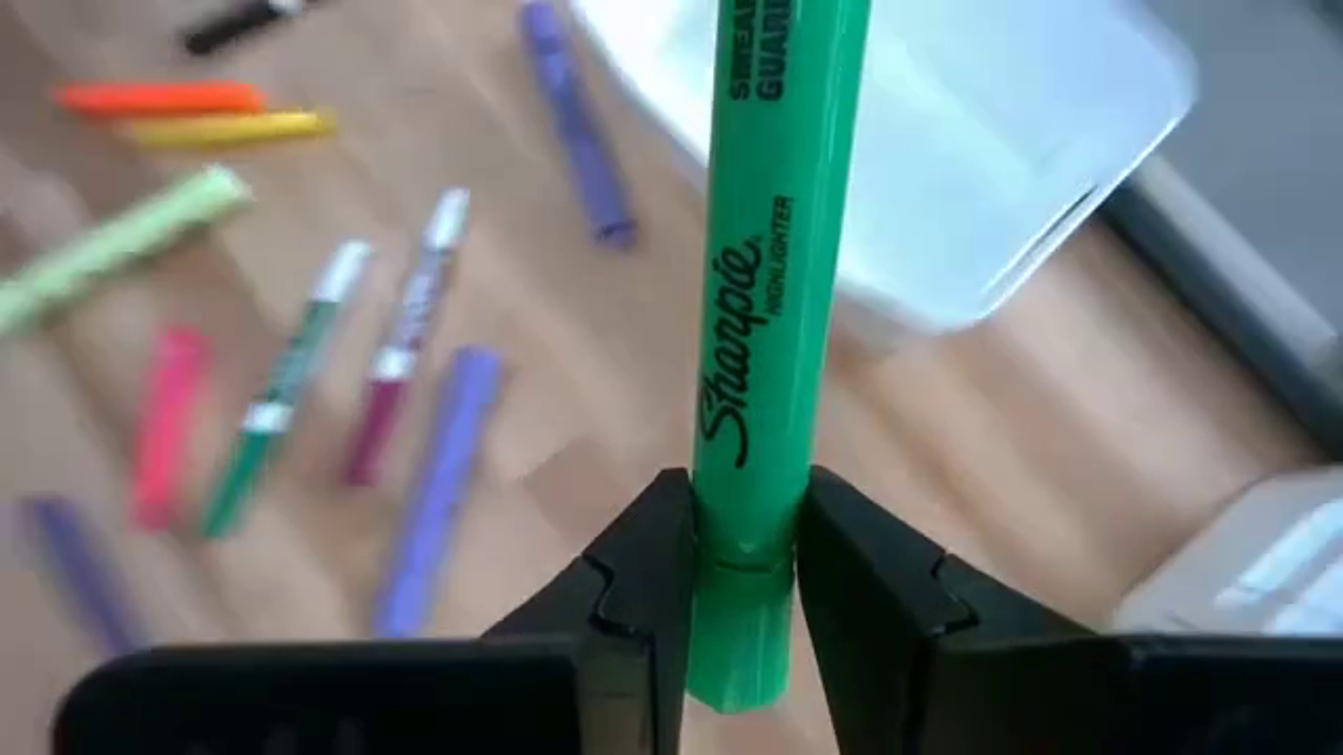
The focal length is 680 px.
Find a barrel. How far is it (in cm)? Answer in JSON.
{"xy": [775, 250], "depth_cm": 8.3}
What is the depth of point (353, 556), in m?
0.28
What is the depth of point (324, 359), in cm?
29.6
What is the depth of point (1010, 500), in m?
0.29
